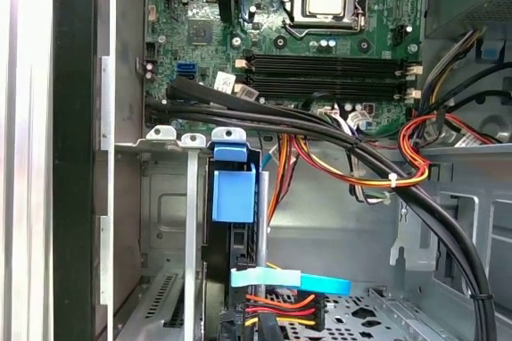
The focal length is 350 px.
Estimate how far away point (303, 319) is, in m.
0.19
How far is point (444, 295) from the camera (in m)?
0.27
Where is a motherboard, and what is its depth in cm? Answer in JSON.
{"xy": [268, 35], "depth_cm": 31.1}
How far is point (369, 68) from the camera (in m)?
0.31
